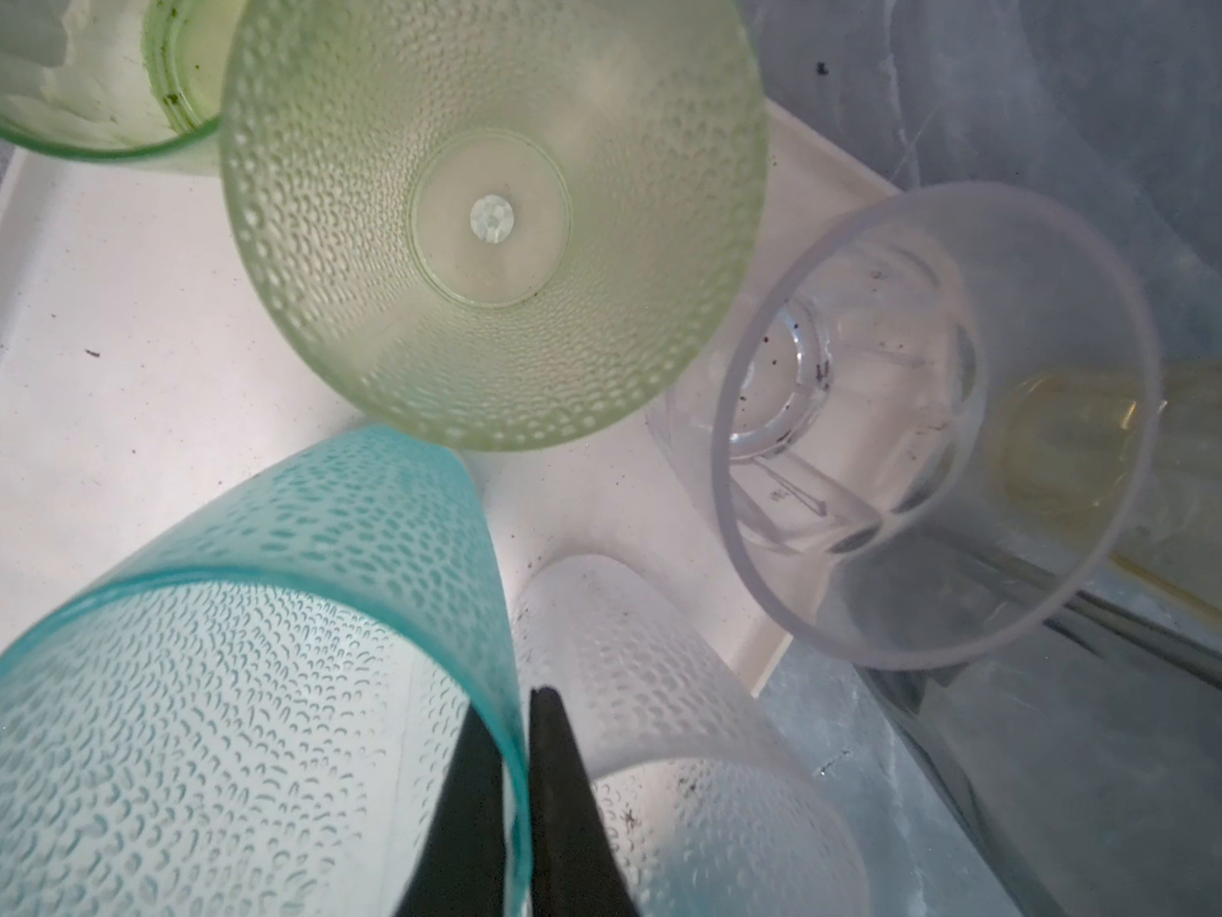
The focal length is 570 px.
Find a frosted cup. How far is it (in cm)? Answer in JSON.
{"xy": [830, 426], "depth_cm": 19.3}
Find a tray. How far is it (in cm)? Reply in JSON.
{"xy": [123, 388], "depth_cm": 17.6}
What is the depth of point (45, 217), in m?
0.165
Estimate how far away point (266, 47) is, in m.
0.076
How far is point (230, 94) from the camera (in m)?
0.076
